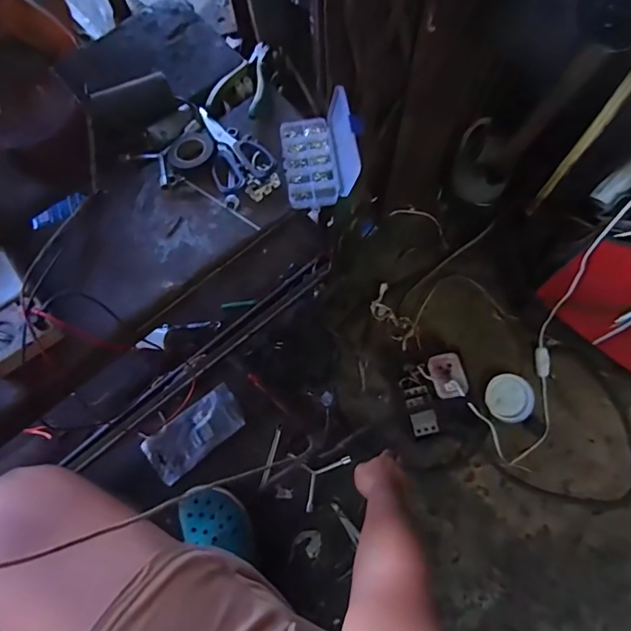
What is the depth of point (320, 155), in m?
0.556
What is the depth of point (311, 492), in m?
0.838
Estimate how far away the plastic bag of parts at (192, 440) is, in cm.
87.5
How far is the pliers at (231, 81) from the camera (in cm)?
66.6
